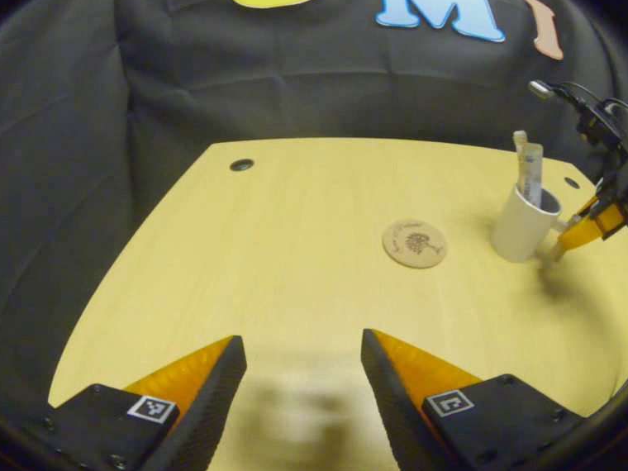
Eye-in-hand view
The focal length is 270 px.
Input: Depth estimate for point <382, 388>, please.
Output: 104 millimetres.
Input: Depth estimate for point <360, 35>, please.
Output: 546 millimetres.
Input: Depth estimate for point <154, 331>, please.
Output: 257 millimetres.
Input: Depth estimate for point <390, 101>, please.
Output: 680 millimetres.
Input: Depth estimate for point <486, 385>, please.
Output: 69 millimetres.
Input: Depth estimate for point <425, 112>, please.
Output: 685 millimetres.
